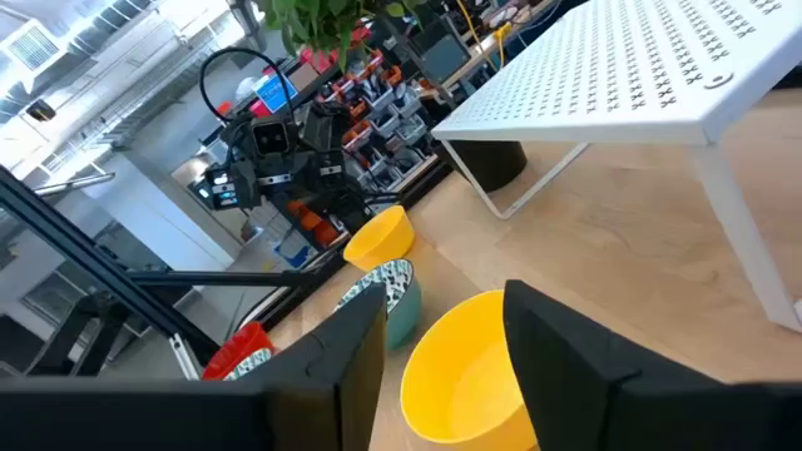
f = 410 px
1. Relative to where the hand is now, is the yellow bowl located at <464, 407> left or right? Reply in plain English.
For alignment with the yellow bowl located at <464, 407>, the direction of travel is right.
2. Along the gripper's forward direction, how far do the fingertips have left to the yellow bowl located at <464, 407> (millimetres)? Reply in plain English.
In the gripper's forward direction, the gap from the tips to the yellow bowl located at <464, 407> measures 138 mm.
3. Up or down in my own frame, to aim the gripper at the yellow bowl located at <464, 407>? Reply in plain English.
In the end effector's frame, pointing straight at the yellow bowl located at <464, 407> requires the gripper to move down.
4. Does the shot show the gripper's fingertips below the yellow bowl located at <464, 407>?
No.
